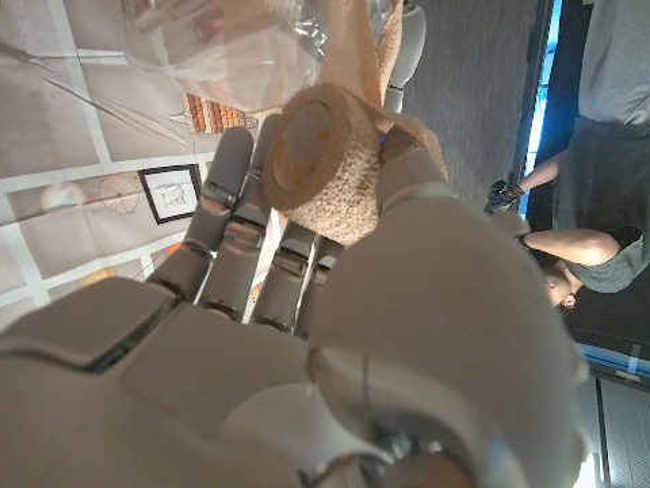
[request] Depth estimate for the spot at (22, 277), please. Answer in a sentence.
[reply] The depth is 38.5 cm.
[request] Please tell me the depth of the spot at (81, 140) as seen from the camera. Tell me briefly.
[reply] Roughly 43.6 cm.
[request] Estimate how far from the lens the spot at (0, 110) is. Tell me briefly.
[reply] Roughly 35.7 cm.
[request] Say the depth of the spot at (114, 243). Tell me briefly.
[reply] Maybe 48.2 cm.
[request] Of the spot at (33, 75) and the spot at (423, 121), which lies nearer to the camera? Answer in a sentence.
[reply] Pretty sure it's the spot at (33, 75).
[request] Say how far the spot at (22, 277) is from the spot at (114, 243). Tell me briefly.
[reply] Close to 12.7 cm.
